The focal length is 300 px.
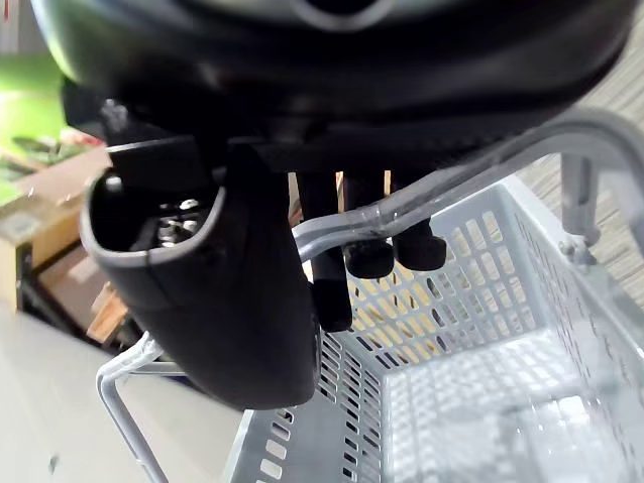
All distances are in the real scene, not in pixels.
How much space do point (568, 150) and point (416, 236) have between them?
0.197 ft

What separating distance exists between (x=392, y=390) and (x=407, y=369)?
0.031 meters

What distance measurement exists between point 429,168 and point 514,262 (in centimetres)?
25.4

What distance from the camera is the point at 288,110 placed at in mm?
52

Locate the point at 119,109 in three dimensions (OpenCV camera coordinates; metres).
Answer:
(-0.033, -0.021, 0.051)

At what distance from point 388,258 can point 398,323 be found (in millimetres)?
250

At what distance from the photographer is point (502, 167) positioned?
64 mm

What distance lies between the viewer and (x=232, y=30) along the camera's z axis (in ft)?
0.135

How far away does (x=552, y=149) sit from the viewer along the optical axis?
0.061m

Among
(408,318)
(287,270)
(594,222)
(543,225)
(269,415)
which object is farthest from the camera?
(408,318)

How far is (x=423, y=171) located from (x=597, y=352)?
0.154m

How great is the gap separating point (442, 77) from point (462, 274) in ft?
0.938

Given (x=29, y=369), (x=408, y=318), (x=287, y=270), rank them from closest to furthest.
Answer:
(x=287, y=270)
(x=408, y=318)
(x=29, y=369)

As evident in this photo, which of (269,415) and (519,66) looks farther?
(269,415)

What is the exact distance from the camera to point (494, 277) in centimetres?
29.0

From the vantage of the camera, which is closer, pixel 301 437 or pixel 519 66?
pixel 519 66

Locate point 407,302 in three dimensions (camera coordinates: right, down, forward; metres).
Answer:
(0.093, 0.065, 0.327)

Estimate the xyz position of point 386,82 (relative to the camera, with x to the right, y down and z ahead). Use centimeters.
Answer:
(1.0, -2.4, 4.7)

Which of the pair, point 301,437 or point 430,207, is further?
point 301,437

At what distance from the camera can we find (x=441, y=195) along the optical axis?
0.070 metres

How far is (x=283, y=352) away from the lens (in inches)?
2.90

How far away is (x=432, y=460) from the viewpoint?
0.969ft

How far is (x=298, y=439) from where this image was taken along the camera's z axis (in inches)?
10.00
